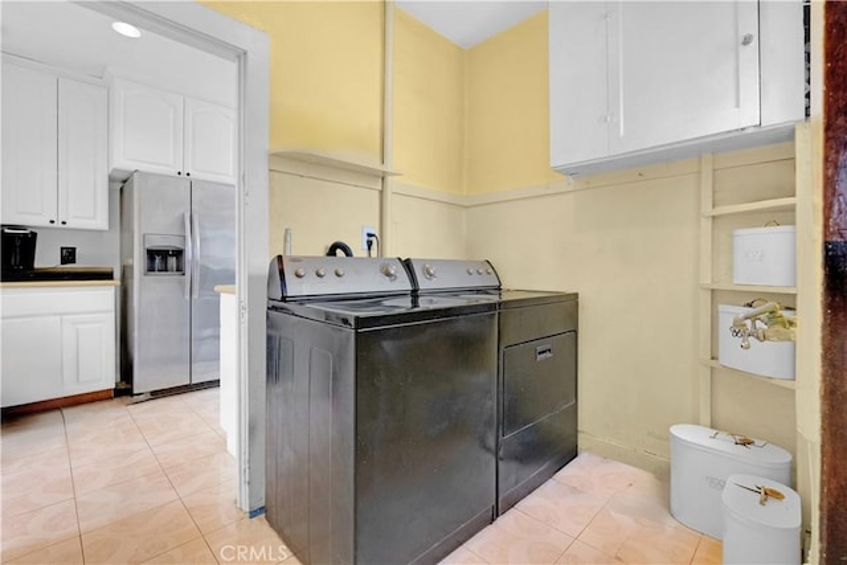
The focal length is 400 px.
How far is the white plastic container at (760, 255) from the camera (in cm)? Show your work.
Opposite edges: (732, 255), (796, 255)
Real span ≈ 25.0 cm
Apparent span = 796 - 732 = 64 px
Depth = focal length * real span / apparent span = 400 * 25.0 / 64 = 156.2 cm
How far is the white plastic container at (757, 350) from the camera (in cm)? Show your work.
Opposite edges: (717, 342), (795, 342)
Real span ≈ 30.7 cm
Apparent span = 795 - 717 = 78 px
Depth = focal length * real span / apparent span = 400 * 30.7 / 78 = 157.4 cm
